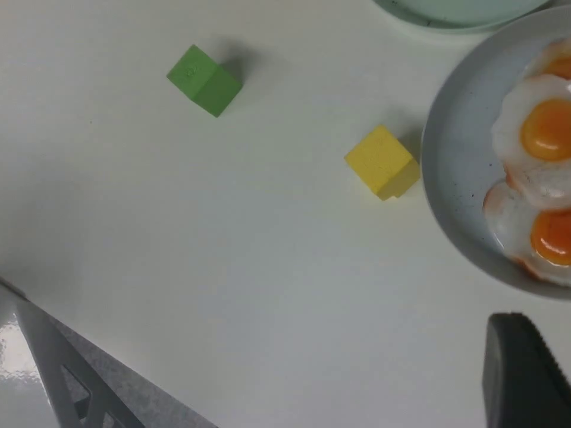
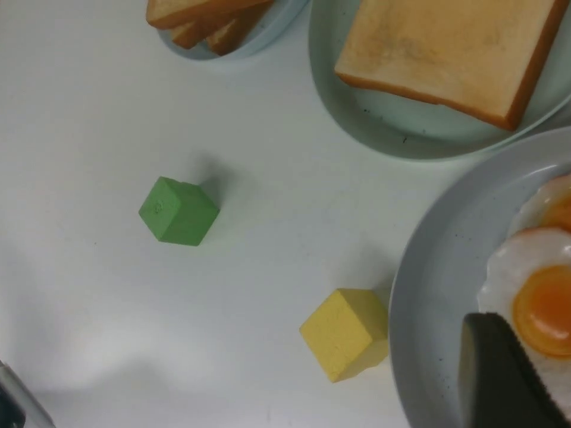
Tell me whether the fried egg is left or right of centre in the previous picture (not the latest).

right

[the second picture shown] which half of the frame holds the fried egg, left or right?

right

